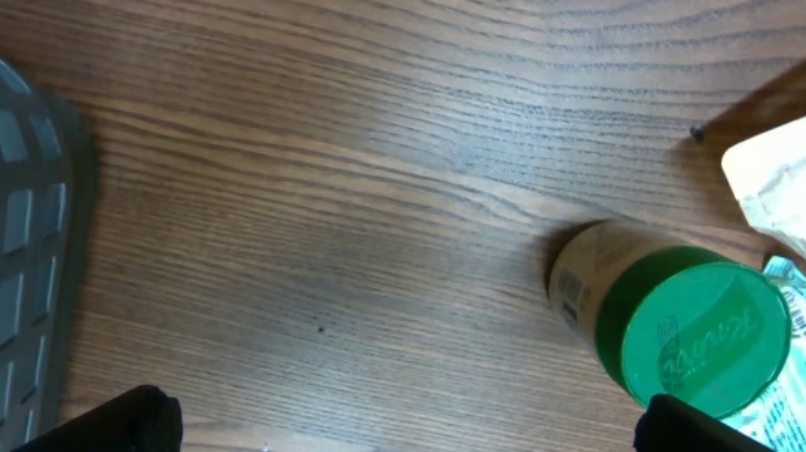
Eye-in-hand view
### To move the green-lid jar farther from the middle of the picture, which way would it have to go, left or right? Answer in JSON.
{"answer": "right"}

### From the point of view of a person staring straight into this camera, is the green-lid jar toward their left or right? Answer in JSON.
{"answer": "left"}

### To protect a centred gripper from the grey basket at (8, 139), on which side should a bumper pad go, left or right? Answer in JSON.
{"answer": "left"}

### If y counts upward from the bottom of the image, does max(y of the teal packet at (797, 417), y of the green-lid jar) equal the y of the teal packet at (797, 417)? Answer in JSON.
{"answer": "no"}

